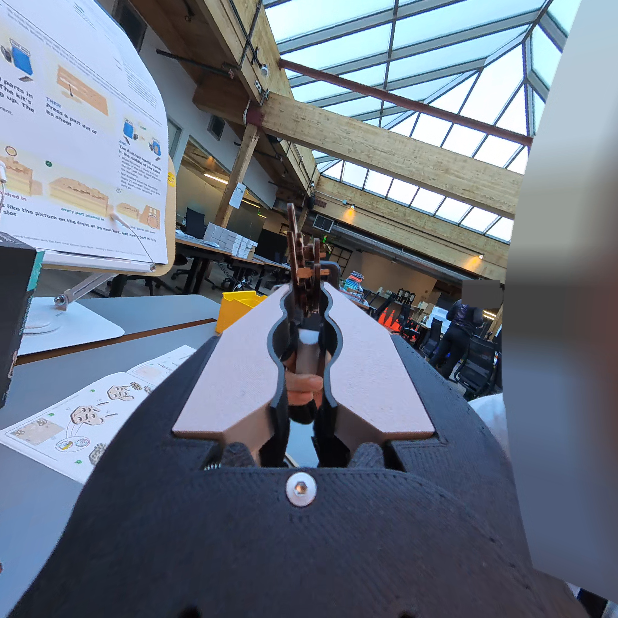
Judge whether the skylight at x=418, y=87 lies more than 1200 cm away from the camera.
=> no
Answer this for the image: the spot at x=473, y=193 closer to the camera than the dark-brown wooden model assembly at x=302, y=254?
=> no
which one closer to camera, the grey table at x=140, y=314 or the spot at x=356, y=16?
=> the grey table at x=140, y=314
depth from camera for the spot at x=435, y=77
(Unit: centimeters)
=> 479.1 cm
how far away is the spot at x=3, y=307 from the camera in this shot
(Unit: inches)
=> 8.5 in
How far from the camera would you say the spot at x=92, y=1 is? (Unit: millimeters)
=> 388 mm
